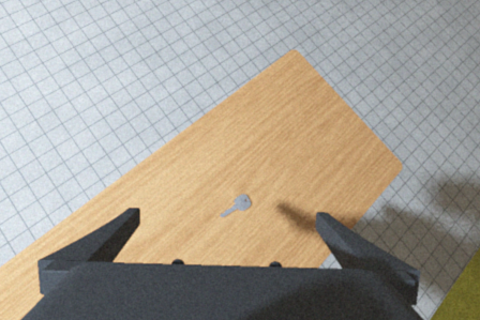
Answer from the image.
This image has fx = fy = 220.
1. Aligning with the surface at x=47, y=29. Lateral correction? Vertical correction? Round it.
To center the surface at x=47, y=29 on the tool axis, the gripper moves 10 inches left and 7 inches up.
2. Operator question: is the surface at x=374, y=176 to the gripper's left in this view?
nope
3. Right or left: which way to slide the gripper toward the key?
To grasp the key, the jaws have to slide right.
